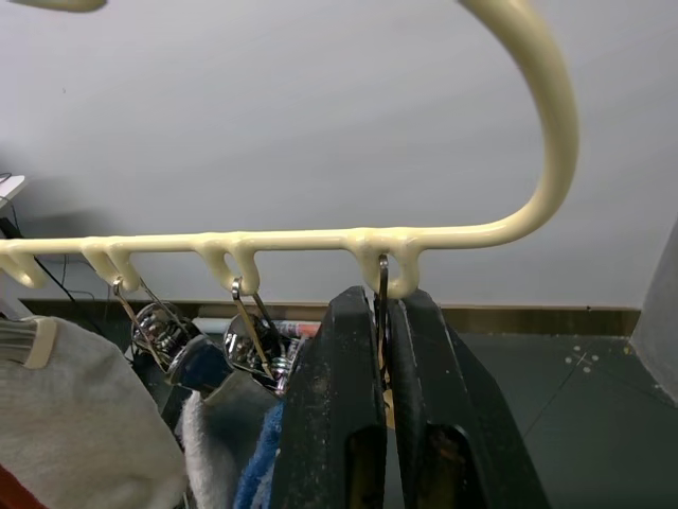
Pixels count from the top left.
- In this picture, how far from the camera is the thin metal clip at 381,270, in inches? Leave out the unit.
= 3.6
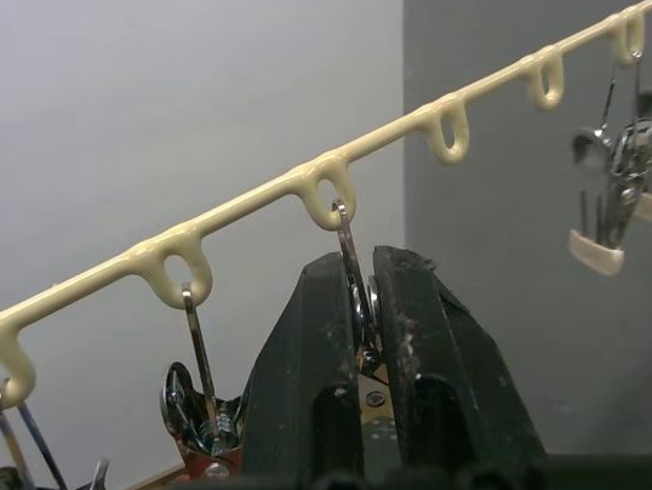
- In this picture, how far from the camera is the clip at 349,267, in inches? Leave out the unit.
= 3.8
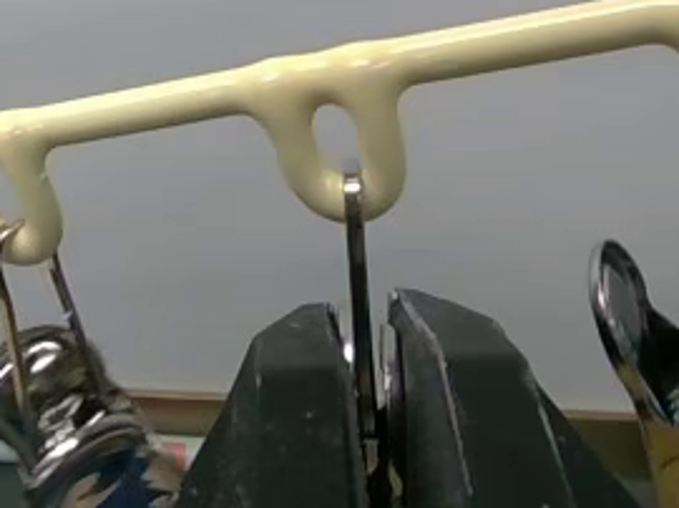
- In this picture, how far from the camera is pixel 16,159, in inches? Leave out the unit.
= 5.0
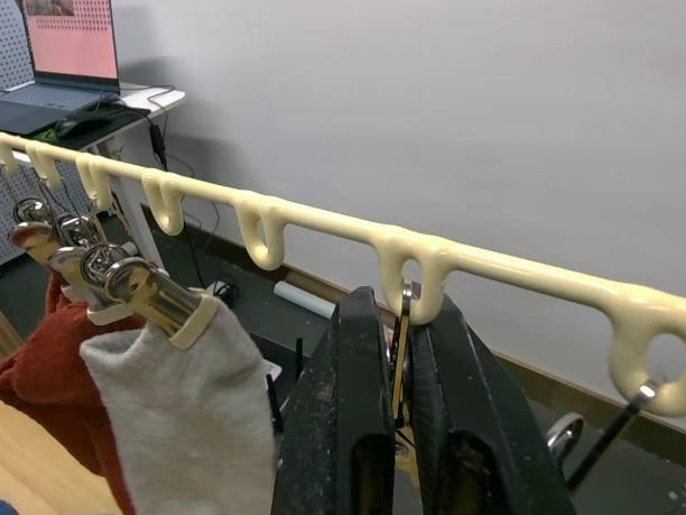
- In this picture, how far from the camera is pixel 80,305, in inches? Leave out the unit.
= 7.3
